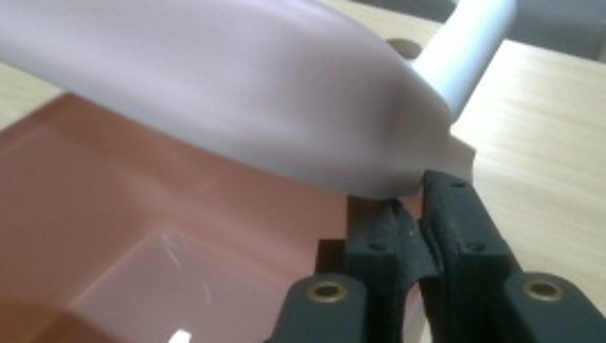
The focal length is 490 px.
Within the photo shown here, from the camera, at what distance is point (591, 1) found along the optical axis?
188.3 centimetres

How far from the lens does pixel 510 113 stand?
1.463 ft

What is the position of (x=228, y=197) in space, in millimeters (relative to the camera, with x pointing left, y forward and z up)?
(48, 330, -17)

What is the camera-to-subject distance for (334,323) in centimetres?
6.1

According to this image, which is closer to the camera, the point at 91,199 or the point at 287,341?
the point at 287,341

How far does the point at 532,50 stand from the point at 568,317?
54.1 centimetres

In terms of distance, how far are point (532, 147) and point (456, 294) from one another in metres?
0.384

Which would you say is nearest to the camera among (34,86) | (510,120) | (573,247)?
(573,247)

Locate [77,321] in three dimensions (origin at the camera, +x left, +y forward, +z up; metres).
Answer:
(0.136, 0.315, -0.092)

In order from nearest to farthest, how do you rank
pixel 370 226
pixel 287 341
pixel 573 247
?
pixel 287 341 → pixel 370 226 → pixel 573 247

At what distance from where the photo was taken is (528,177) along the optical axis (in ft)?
1.261

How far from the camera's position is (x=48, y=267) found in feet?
0.986

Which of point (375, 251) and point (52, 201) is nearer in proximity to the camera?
point (375, 251)

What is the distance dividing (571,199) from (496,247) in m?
0.344

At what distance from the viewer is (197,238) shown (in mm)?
354

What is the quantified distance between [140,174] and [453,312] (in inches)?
11.37

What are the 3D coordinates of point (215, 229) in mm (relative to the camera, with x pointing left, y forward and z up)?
(59, 348, -40)

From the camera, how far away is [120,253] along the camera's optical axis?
0.346 m

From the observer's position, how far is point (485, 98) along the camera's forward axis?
0.465m

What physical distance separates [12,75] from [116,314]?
330mm

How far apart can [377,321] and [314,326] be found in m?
0.018

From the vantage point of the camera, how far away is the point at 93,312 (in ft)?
1.047
